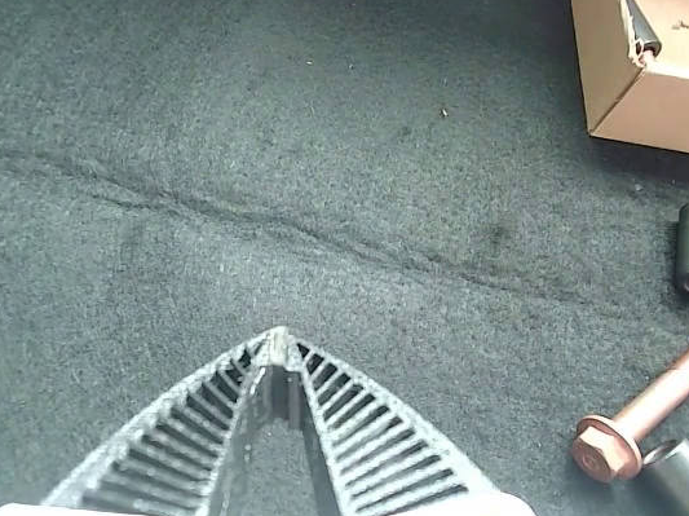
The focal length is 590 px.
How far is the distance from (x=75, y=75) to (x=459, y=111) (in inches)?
5.63

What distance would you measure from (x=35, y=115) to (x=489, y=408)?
6.94 inches

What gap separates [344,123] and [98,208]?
0.091 m

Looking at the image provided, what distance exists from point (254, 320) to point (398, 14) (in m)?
0.152

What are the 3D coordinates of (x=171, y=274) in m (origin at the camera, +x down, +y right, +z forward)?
(0.005, -0.052, 0.177)

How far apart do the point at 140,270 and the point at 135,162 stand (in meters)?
0.042

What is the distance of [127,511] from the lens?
0.263 ft

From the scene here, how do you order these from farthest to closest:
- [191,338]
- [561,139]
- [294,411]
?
[561,139] > [191,338] > [294,411]

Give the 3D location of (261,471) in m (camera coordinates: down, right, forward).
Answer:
(0.056, -0.022, 0.155)

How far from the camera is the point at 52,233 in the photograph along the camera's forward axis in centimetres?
17.9

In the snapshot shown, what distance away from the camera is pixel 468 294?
0.191m

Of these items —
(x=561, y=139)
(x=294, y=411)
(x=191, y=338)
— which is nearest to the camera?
(x=294, y=411)

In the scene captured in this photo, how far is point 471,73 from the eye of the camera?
9.54 inches

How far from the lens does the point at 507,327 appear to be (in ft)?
0.614

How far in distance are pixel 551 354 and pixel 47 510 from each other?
151mm

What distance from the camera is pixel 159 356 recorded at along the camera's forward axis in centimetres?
16.5

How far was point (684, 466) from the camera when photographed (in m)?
0.162

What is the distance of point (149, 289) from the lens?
17.4 cm

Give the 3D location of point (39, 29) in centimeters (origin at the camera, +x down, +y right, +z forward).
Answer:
(-8.4, -11.2, 21.5)

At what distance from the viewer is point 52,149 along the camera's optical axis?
19.4 cm

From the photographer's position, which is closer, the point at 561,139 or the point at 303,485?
the point at 303,485

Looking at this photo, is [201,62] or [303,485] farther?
[201,62]
